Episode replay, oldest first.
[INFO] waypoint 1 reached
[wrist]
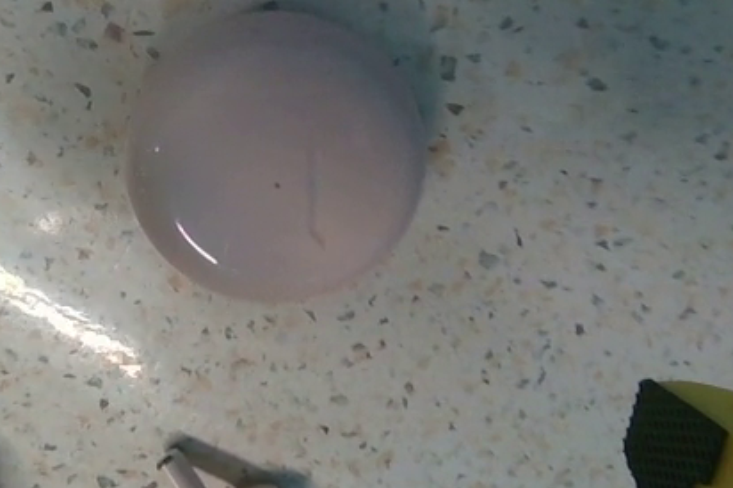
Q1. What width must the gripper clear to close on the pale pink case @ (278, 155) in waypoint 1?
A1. 4.9 cm

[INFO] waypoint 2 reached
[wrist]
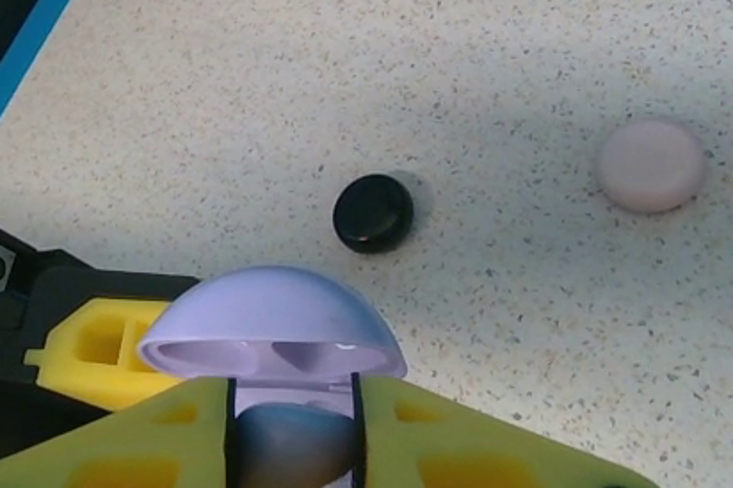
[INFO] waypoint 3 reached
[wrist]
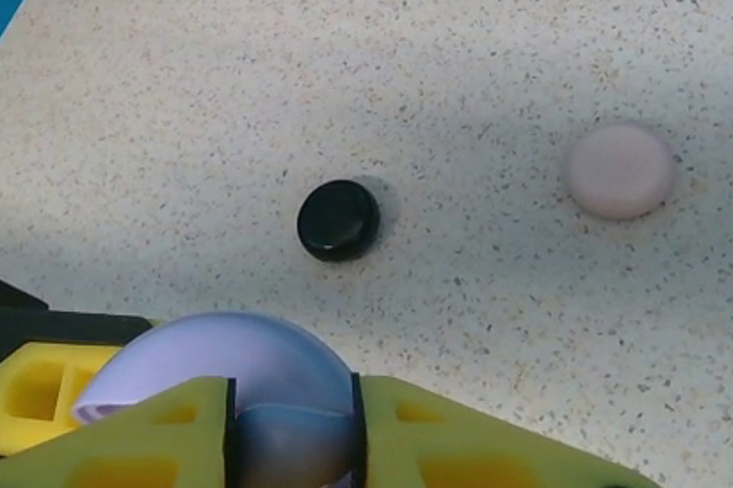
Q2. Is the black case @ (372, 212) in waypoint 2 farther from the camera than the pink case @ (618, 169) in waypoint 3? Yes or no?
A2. yes

